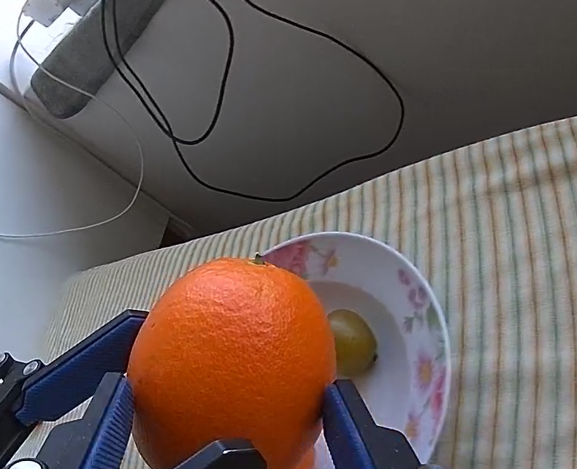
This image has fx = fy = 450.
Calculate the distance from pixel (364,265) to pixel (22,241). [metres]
~0.49 m
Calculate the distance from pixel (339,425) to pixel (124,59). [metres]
~0.46 m
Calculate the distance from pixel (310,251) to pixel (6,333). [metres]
~0.44 m
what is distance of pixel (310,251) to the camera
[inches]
~10 in
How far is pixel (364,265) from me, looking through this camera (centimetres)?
~23 cm
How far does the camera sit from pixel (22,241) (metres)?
~0.52 m
